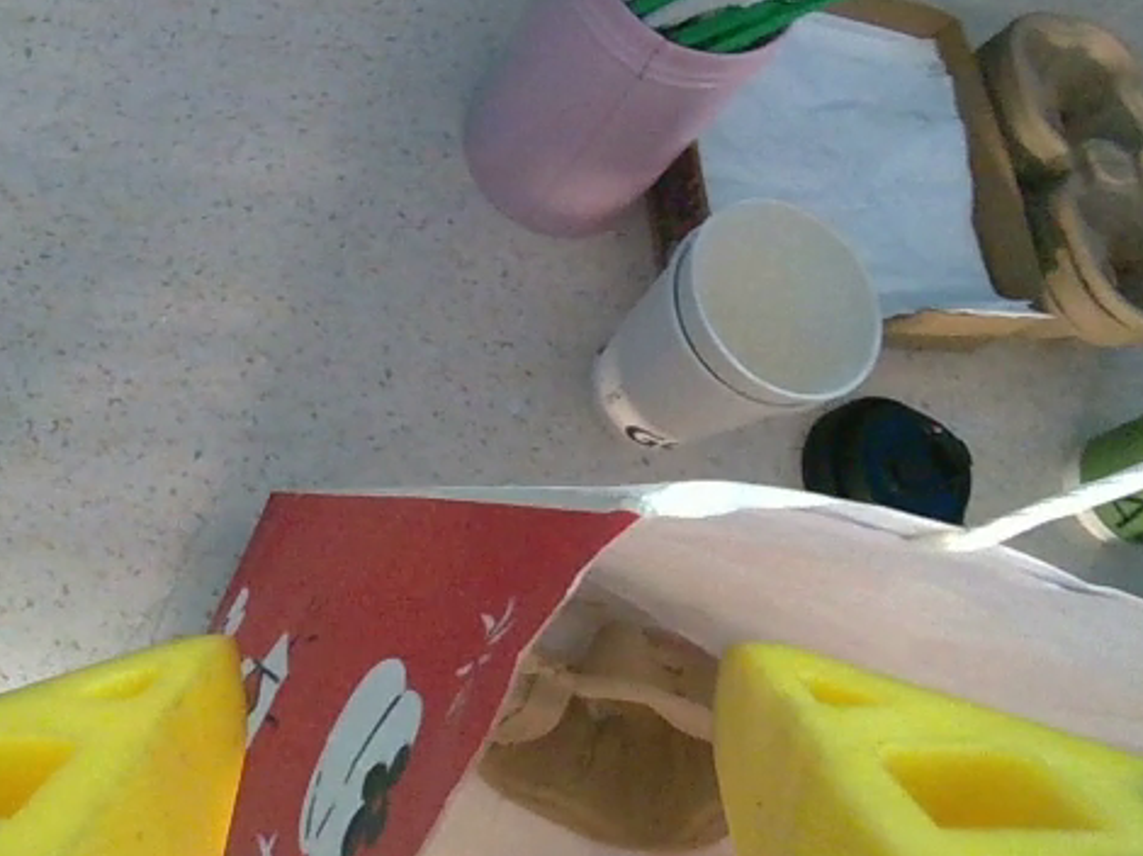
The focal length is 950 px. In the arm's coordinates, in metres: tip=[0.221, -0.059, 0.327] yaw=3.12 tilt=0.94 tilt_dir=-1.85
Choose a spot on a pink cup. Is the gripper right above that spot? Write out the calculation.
Pink cup: pixel (599, 100)
Going straight down, the gripper lands at: (212, 742)
Offset right in the image ≈ 0.125 m
Offset up in the image ≈ 0.255 m
Image right, in the arm's axes = (cos(yaw), sin(yaw)) = (cos(3.12), sin(3.12)) = (-1.000, 0.022)
Image up, in the arm's axes = (-sin(yaw), cos(yaw)) = (-0.022, -1.000)
Move = offset right * image right + offset up * image up = 0.125 * (-1.000, 0.022) + 0.255 * (-0.022, -1.000) = (-0.131, -0.252) m
Goal = tip + move = (0.221, -0.059) + (-0.131, -0.252) = (0.090, -0.311) m
Length of the move = sqrt((-0.131)^2 + (-0.252)^2) = 0.284 m
Lined up (within 0.02 m)? 0.284 >= 0.02, so no
